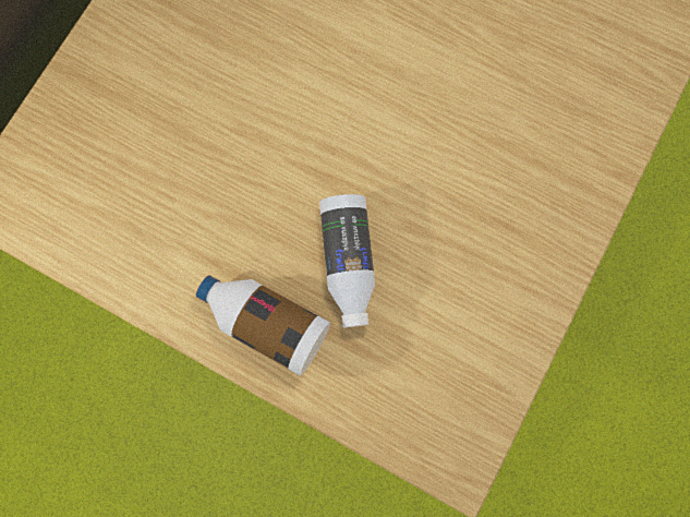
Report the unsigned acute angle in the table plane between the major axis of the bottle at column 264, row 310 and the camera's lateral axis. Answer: 29 deg.
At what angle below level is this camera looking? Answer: 81 deg.
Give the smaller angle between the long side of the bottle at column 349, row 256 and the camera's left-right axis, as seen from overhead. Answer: 84 deg.
